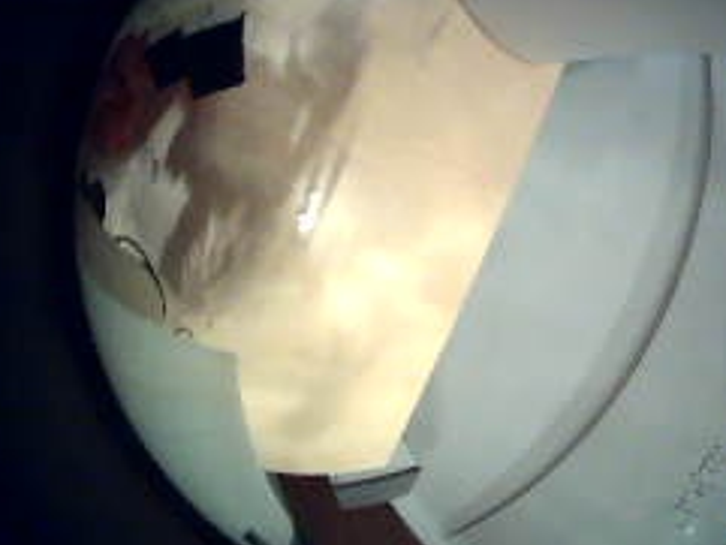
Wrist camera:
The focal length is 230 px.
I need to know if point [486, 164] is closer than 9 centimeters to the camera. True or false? false
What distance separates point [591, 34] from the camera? 3.2 centimeters
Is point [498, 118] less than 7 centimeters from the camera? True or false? false
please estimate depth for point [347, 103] 11.4 centimeters
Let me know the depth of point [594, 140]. 30.2 centimeters
